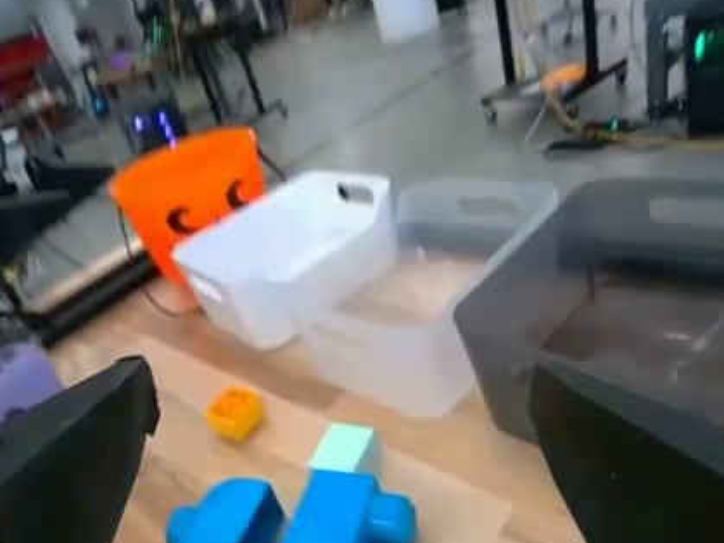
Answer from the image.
estimated depth of point 2,272: 0.378 meters.
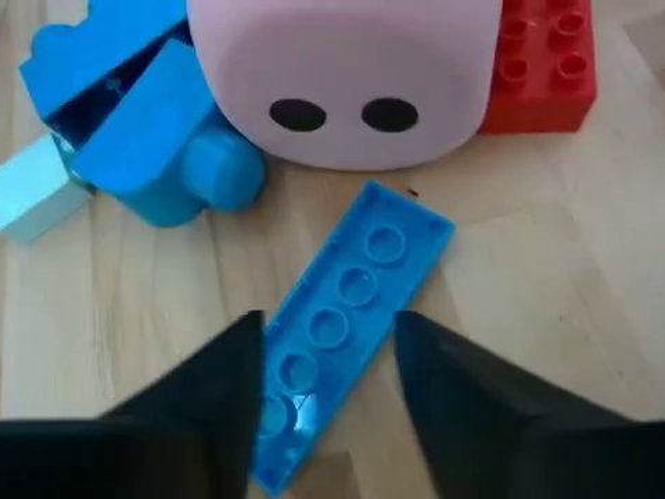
estimated depth of point 488,42: 0.115 meters.
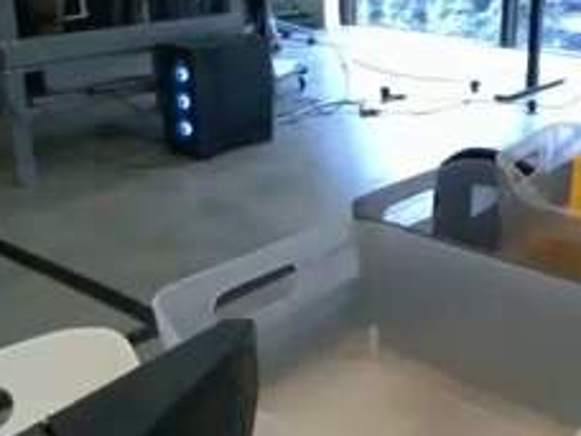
estimated depth of point 151,1: 4.045 meters.
